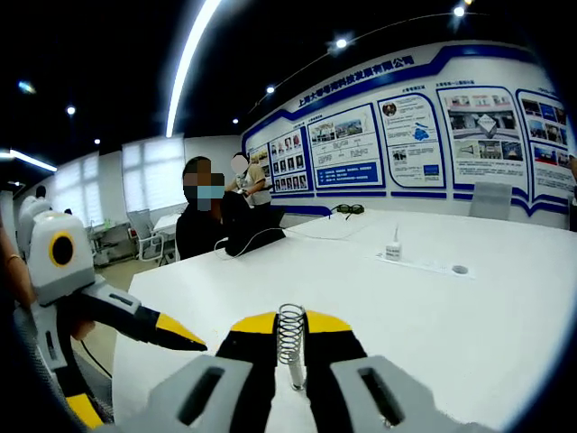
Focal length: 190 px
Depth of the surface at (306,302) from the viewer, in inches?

Roughly 11.9 in.

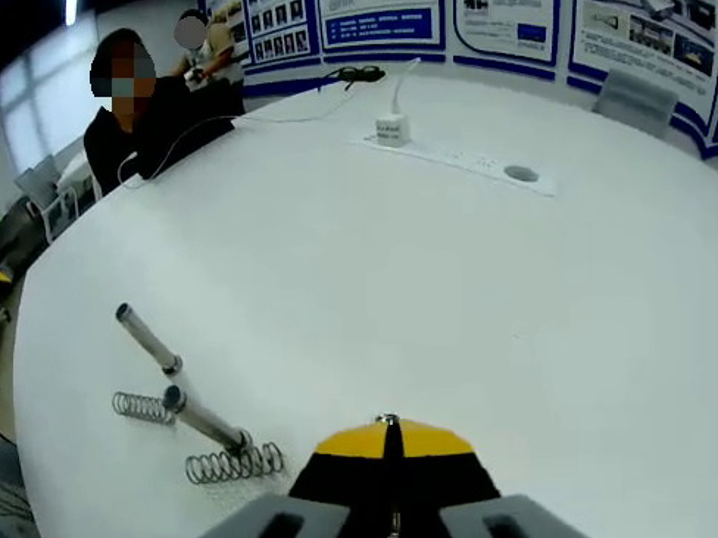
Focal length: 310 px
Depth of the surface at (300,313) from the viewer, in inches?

Roughly 7.7 in.

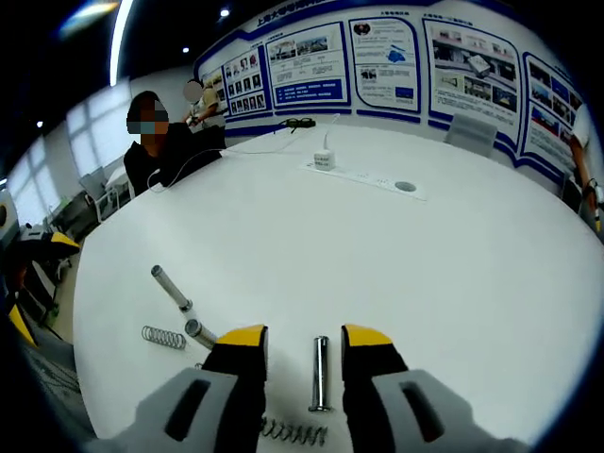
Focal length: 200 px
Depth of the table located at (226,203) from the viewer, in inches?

Roughly 13.2 in.

